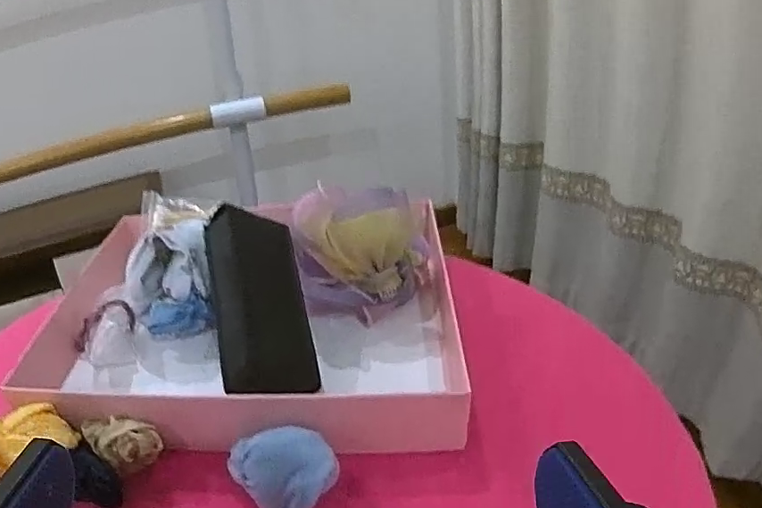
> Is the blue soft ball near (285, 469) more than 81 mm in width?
no
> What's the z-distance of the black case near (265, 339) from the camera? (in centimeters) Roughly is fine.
31 cm
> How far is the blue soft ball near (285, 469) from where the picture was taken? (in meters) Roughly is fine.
0.26 m
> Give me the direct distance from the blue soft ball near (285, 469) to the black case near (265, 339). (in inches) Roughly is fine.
3 in
